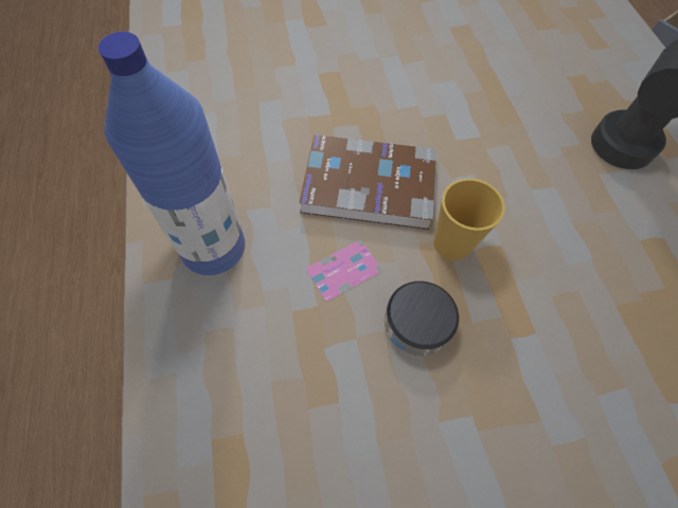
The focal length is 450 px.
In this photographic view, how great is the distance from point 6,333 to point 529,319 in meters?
1.314

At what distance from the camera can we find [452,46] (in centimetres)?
80.3

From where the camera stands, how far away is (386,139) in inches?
27.56

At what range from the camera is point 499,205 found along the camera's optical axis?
21.11 inches

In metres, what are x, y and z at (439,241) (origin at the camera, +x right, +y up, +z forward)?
(0.128, 0.016, 0.586)

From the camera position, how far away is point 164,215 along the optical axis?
460 mm

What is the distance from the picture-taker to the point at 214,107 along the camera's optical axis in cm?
72.3

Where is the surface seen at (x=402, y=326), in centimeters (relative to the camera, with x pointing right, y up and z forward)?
(7.2, -8.4, 52.4)

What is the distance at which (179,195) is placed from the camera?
0.430 metres

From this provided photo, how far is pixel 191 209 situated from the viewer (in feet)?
1.487

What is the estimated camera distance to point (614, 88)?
76.1 cm

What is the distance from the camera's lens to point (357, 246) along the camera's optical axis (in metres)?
0.611

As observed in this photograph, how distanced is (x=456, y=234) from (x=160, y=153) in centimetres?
33.5

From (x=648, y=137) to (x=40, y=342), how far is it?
1.414m

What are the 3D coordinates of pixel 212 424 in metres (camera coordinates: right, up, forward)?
(-0.142, -0.191, 0.502)

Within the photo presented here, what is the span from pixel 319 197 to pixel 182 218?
20.8 cm

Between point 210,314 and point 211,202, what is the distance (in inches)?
6.41

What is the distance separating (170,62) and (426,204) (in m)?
0.508
